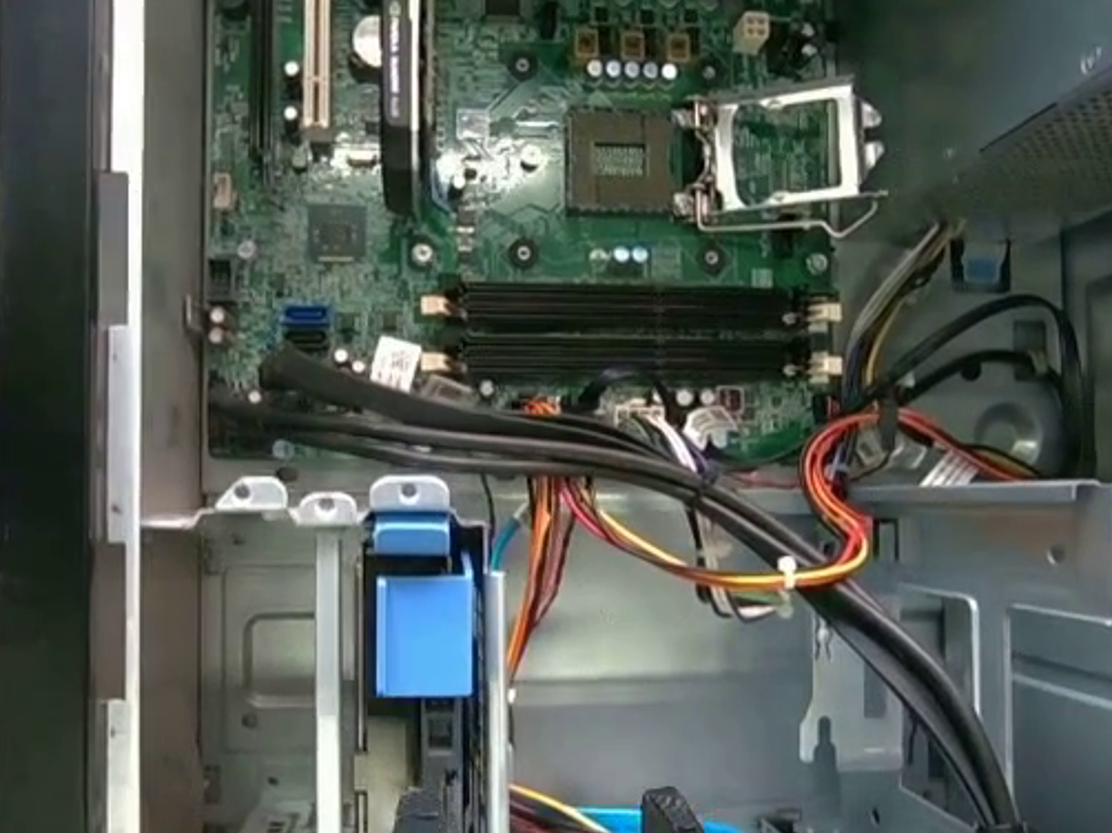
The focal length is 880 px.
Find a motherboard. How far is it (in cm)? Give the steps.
Location: (470, 145)
Edges: (210, 188), (826, 196)
Span in pixels = √((826 - 210)² + (196 - 188)²) = 616 px
True span ≈ 23.1 cm
Distance = focal length · true span / span in pixels = 880 · 23.1 / 616 = 33.0 cm
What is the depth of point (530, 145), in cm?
34.0
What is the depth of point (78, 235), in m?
0.17
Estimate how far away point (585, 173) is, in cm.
34.0
